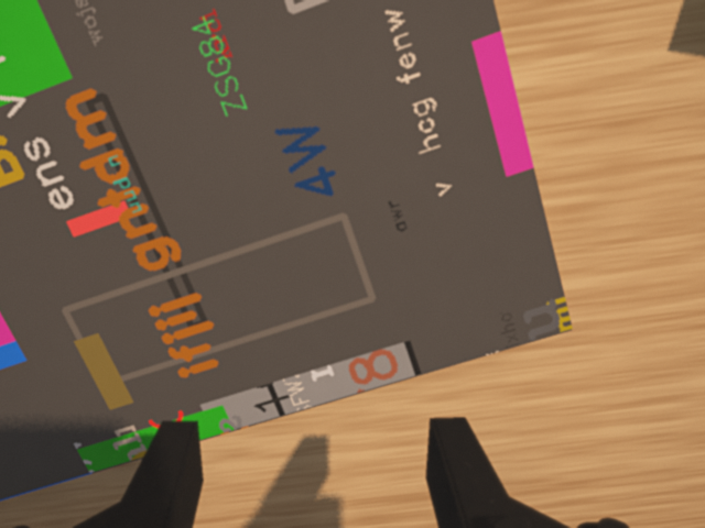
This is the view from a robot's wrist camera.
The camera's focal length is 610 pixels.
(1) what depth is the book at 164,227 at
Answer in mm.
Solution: 147
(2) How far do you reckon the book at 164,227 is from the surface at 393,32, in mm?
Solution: 70
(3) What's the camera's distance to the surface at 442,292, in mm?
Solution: 156
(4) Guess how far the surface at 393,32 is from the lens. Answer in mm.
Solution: 135
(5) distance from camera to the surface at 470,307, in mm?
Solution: 158
